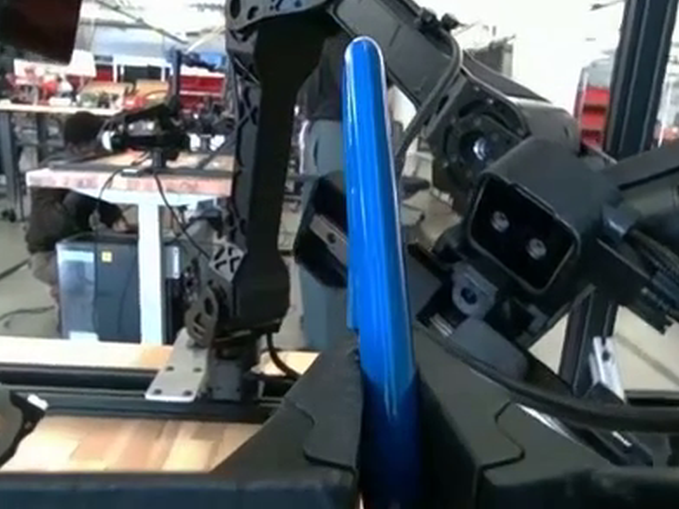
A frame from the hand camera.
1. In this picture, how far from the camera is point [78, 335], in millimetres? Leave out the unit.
2534
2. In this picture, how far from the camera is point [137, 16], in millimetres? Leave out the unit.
3759
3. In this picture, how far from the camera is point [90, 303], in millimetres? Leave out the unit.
2477
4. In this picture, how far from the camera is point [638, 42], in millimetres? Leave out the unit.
500
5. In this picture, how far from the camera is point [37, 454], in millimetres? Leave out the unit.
507
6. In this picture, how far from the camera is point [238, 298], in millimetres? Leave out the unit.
524
